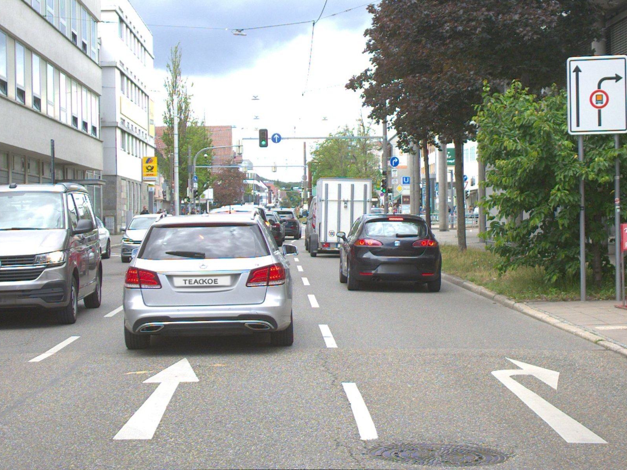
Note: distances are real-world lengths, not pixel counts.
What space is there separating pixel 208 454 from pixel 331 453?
0.76 metres

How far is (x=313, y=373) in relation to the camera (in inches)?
491

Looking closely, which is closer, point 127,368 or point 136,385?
point 136,385

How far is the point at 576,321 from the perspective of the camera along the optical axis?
17909 millimetres

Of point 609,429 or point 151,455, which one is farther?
point 609,429

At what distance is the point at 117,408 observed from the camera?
33.5ft

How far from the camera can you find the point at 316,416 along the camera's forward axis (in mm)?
9775

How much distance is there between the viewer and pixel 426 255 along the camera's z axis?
79.6 ft

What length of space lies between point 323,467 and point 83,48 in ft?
183

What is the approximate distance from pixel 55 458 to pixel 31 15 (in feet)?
141

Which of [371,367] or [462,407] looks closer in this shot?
[462,407]

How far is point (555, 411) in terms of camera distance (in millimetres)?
10210

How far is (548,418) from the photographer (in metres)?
9.85

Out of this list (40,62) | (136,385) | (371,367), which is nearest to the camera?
(136,385)

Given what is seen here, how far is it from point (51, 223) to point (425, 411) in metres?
9.91

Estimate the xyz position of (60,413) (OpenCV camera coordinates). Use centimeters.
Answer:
(-190, 133, 1005)

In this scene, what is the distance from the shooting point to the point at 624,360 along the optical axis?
13758 mm

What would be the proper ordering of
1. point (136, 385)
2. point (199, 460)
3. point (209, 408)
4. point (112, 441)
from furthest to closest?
point (136, 385), point (209, 408), point (112, 441), point (199, 460)

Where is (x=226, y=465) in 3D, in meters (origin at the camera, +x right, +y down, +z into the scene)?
(-0.51, 1.35, 7.89)

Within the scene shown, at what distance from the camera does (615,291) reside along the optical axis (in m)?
21.2

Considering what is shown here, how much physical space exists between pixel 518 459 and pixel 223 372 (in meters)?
4.87

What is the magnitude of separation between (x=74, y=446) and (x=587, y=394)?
4.63m

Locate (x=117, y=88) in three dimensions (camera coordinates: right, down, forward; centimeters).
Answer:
(-1157, -862, 7917)
